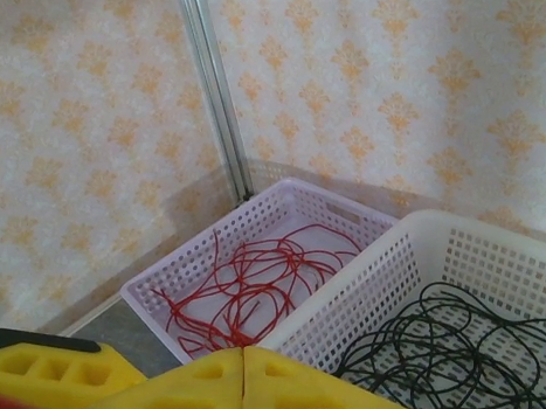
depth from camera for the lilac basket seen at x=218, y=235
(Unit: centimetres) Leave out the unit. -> 71.4
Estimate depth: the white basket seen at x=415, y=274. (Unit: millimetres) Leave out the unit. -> 615
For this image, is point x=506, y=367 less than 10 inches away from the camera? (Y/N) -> N.
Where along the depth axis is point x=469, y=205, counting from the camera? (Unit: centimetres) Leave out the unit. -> 59.5
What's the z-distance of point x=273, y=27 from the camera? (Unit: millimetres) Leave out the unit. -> 673
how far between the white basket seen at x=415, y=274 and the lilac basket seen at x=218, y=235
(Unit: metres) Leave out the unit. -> 0.294
